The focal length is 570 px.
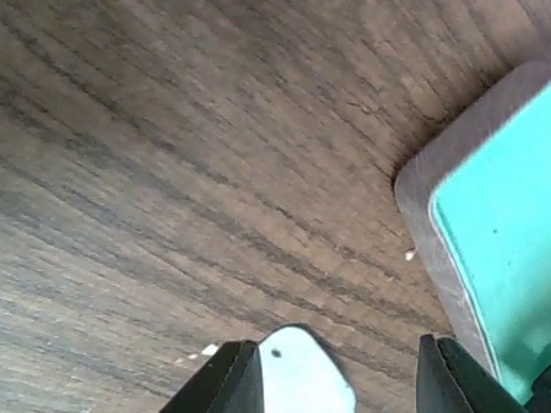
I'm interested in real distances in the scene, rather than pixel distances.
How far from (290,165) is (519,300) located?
11.4cm

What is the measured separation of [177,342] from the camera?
5.79 inches

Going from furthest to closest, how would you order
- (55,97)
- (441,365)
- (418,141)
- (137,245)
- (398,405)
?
(398,405), (418,141), (137,245), (55,97), (441,365)

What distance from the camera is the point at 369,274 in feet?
0.56

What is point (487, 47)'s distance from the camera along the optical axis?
159mm

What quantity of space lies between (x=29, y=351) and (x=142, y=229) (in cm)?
3.4

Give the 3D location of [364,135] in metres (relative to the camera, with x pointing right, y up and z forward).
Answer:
(0.024, 0.019, 0.150)

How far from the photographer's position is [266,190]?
141 mm

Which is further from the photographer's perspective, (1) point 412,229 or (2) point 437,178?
(1) point 412,229

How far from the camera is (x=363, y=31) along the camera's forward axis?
136mm

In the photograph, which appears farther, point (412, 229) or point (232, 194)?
point (412, 229)

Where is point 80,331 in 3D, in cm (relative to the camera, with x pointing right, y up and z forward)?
(-4.3, -2.7, 13.3)

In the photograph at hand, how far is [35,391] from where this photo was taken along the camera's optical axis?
133 mm

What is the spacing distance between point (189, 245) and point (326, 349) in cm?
6.3

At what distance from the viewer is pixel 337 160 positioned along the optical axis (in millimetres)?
148

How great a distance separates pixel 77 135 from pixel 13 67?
0.02 m

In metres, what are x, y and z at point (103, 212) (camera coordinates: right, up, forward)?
(-0.036, -0.001, 0.124)

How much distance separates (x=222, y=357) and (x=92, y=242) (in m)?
0.05

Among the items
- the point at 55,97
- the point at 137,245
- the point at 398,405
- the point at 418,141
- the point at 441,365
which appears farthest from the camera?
the point at 398,405

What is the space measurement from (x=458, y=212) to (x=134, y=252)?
0.297 ft

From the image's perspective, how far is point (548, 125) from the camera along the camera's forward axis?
0.16 meters

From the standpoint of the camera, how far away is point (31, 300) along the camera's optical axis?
12.4cm

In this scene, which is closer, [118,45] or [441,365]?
[441,365]
